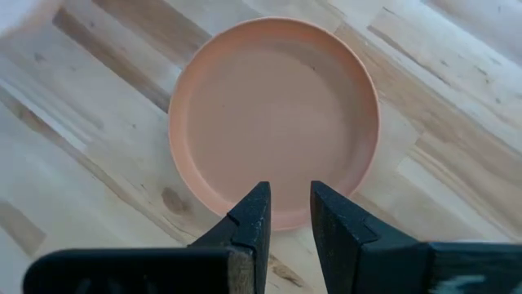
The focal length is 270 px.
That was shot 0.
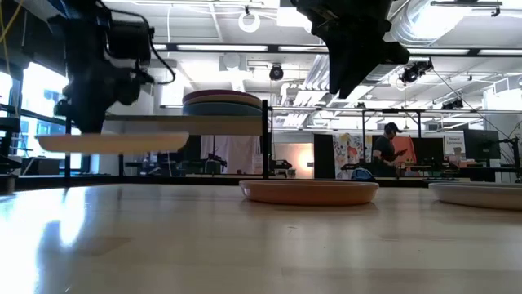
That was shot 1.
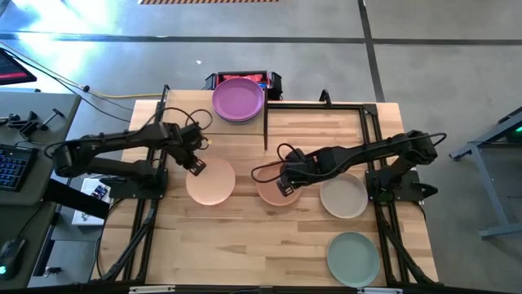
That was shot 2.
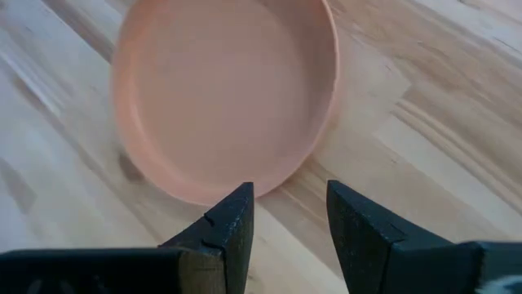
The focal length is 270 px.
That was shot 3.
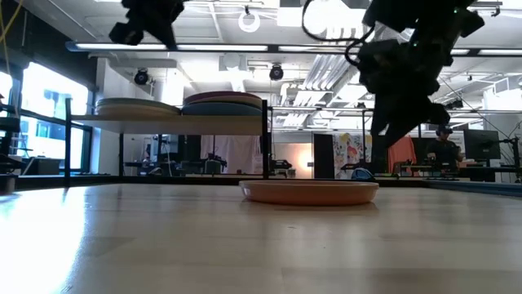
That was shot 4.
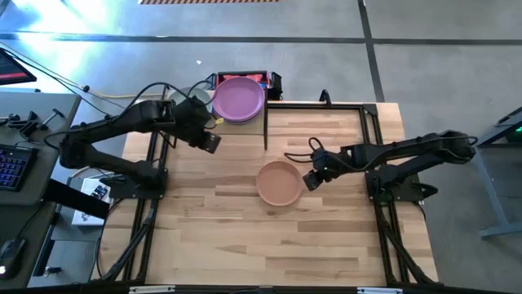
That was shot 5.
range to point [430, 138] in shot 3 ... 15.9 cm
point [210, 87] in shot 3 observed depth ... 21.6 cm
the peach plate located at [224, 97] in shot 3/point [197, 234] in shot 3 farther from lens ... the peach plate located at [224, 97] in shot 3
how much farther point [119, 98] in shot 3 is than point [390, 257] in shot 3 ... 16.9 cm
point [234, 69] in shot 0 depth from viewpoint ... 25.5 cm
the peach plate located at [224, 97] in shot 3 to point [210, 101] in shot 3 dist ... 1.3 cm
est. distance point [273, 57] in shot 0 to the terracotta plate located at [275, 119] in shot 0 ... 5.9 cm
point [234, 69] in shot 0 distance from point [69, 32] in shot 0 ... 18.5 cm
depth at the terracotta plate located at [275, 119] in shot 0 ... 25.1 cm
